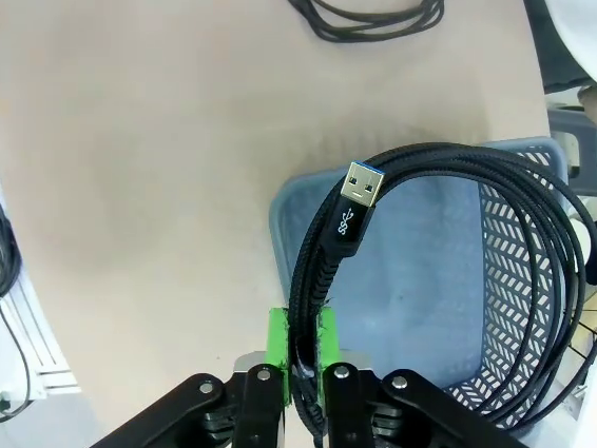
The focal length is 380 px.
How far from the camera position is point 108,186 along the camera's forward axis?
0.326m

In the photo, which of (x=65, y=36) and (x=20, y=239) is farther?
(x=20, y=239)

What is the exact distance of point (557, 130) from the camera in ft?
3.447

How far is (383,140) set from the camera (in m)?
0.343

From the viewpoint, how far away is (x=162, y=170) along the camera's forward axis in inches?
12.96

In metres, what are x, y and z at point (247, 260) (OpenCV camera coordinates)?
(-0.048, 0.035, 0.355)

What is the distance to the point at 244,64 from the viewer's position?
0.317m

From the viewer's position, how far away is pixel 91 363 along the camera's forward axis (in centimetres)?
36.3

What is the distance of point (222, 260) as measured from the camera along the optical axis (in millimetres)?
353

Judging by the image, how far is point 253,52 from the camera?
1.033ft

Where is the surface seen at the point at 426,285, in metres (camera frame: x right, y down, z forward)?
(0.133, 0.063, 0.377)

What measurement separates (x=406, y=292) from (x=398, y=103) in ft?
0.616

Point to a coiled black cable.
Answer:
(536, 241)

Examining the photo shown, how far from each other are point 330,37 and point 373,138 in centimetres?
10.2

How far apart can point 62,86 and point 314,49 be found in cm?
24.3

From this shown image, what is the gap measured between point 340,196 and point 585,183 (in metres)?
1.249

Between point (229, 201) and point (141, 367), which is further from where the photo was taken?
point (141, 367)
